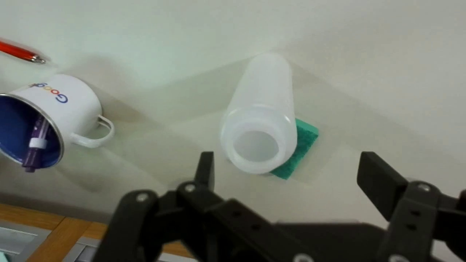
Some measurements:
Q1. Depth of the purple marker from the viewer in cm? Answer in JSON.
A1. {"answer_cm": 31.5}

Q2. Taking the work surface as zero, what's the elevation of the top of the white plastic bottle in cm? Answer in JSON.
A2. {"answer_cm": 16.0}

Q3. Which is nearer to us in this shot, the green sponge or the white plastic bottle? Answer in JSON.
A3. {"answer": "white plastic bottle"}

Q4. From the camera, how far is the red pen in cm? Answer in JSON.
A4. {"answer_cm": 33.9}

